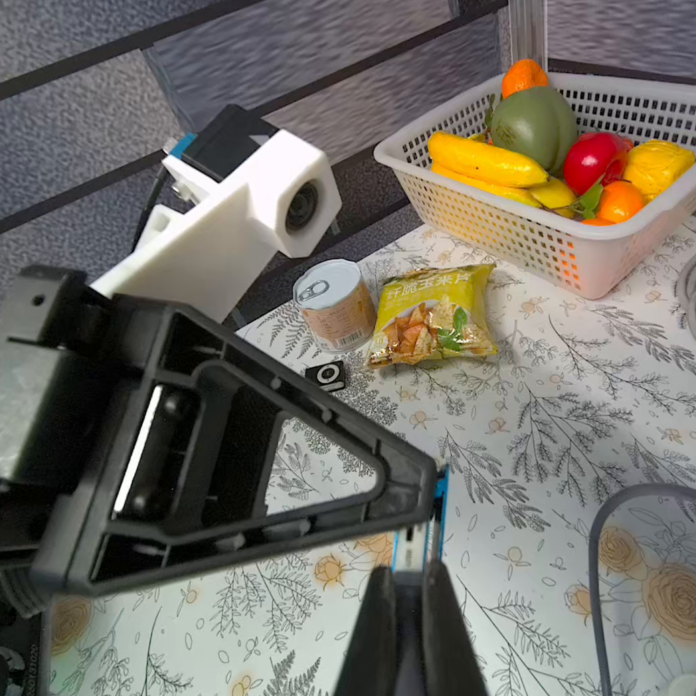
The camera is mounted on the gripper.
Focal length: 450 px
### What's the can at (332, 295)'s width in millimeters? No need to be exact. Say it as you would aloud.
Seventy millimetres.

